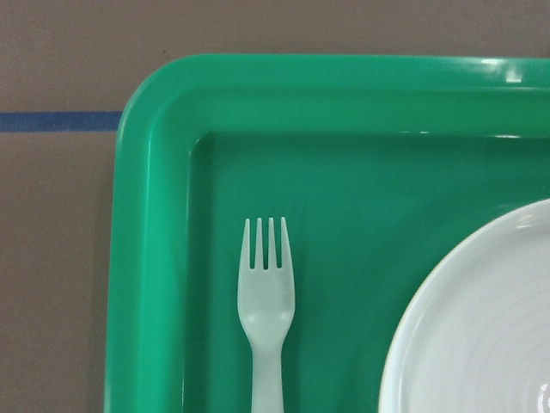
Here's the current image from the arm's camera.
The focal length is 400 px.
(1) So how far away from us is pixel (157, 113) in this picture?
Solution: approx. 0.153 m
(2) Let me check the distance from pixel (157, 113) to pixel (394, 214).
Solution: approx. 0.110 m
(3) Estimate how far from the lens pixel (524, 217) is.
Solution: approx. 0.165 m
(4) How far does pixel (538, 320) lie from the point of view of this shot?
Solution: approx. 0.171 m
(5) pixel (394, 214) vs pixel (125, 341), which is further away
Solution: pixel (394, 214)
